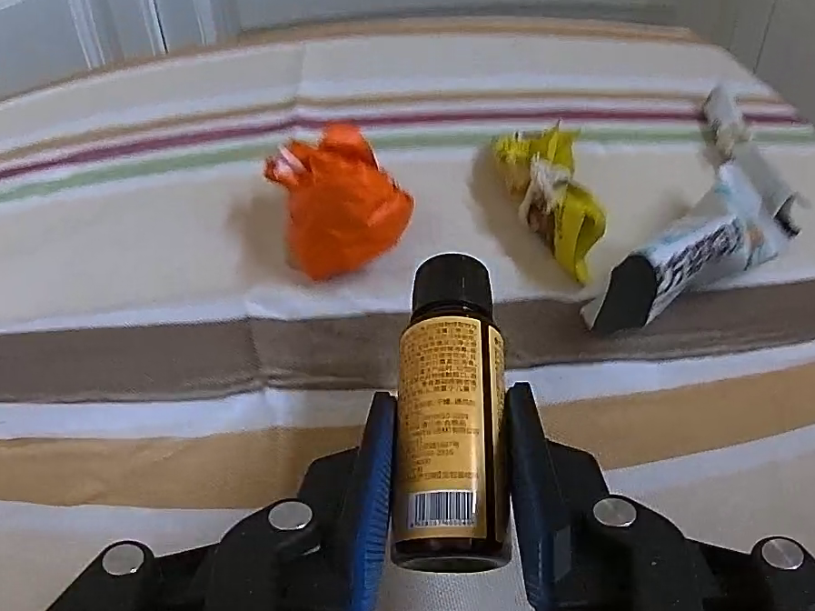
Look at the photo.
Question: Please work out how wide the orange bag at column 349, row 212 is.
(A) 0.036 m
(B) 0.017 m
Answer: (A)

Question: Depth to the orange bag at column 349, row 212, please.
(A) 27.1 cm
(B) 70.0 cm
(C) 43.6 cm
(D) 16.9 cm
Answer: (D)

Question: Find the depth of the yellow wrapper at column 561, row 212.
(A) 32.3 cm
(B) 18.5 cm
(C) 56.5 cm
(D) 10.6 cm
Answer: (B)

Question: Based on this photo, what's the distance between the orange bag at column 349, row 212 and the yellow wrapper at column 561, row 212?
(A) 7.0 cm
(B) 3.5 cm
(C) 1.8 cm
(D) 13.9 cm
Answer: (A)

